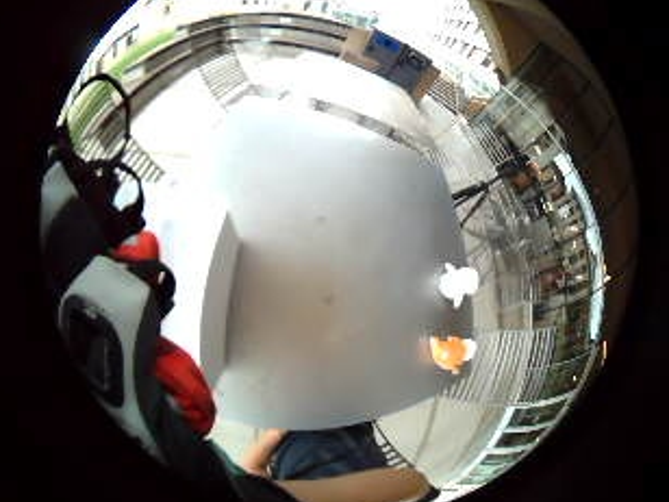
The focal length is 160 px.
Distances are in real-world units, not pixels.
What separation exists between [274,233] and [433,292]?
20.55 inches

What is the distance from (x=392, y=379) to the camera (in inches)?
14.98

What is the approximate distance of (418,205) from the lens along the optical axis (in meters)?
0.57

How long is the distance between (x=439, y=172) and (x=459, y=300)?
0.61m

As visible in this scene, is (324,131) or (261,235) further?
(324,131)

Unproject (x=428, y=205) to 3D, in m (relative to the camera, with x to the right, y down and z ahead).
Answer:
(0.379, -0.181, 0.585)

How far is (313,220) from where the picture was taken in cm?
44.4

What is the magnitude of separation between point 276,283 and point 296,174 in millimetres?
323

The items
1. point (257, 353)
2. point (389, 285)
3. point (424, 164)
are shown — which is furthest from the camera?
point (424, 164)

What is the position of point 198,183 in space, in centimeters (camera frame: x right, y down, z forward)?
(-39.7, -19.3, 36.5)

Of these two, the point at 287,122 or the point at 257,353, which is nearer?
the point at 257,353

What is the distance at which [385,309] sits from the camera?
0.43 m

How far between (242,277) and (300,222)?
0.670 ft

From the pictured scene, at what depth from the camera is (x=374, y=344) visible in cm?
39.8

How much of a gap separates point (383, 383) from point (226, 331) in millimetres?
431

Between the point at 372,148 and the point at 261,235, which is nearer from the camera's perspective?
the point at 261,235

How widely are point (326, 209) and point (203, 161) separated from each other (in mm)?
432

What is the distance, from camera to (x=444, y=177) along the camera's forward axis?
26.65 inches

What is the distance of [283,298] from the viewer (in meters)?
0.37

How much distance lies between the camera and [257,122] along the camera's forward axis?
1.550 ft

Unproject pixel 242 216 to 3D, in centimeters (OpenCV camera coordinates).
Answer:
(-24.2, -8.9, 38.8)

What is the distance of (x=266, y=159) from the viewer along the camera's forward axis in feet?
1.47

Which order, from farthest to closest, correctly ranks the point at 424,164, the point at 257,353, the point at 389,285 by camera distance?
the point at 424,164, the point at 389,285, the point at 257,353
